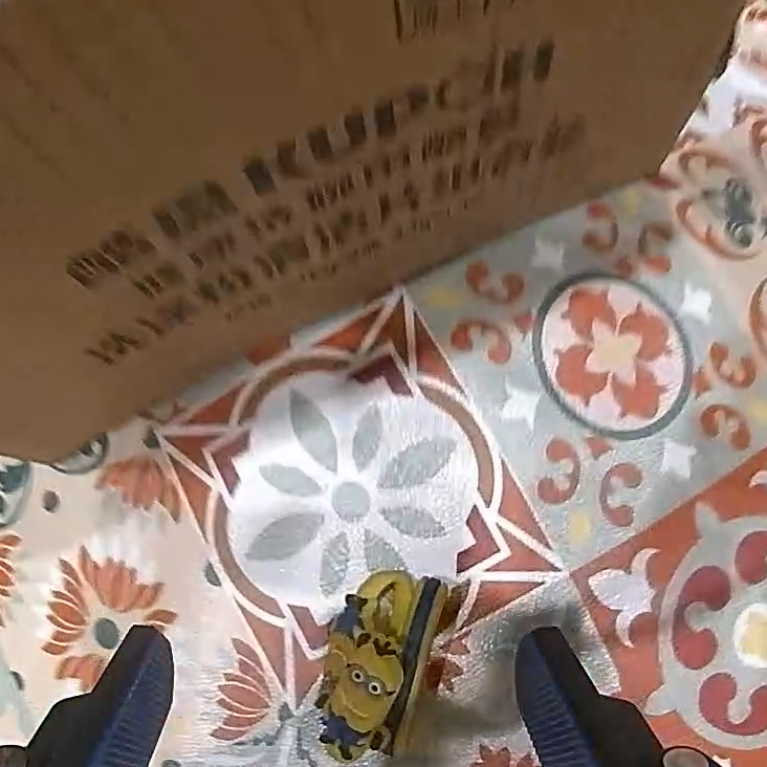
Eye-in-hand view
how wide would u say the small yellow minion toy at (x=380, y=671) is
0.028m

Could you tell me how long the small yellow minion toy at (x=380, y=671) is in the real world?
0.055m

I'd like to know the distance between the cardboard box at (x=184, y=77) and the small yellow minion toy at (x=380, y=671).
0.136m

